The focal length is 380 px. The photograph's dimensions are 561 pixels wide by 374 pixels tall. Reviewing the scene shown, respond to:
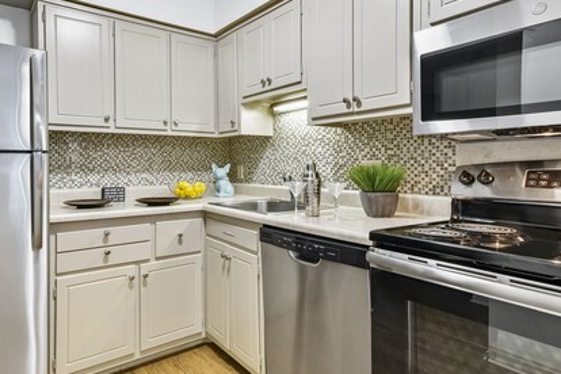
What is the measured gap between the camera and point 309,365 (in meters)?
1.75

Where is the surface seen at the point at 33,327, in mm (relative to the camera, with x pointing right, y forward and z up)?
(-1163, 1654, -657)

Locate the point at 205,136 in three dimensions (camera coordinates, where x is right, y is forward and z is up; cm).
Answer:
(-61, 288, 40)

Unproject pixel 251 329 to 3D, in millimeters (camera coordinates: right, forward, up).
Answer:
(-176, 2097, -771)

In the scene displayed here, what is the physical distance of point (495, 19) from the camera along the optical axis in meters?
1.38

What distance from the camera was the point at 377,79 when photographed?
1.81m

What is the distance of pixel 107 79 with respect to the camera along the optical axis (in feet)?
7.60

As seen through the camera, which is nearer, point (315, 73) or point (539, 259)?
point (539, 259)

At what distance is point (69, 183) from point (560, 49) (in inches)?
104

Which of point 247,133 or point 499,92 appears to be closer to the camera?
point 499,92

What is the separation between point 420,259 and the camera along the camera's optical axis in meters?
1.30

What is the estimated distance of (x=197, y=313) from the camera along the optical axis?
246cm

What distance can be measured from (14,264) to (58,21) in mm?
1478

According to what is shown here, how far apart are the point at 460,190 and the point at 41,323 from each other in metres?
1.99

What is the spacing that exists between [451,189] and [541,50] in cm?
65

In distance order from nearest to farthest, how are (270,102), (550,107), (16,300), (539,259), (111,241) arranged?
(539,259), (550,107), (16,300), (111,241), (270,102)

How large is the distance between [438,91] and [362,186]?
594 millimetres

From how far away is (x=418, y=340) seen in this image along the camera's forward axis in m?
1.34

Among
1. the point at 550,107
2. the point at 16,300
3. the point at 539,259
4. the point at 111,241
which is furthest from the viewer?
the point at 111,241

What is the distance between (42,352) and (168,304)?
760 millimetres

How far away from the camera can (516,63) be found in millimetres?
1345

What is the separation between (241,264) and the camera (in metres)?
2.14

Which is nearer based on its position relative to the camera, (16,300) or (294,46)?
(16,300)
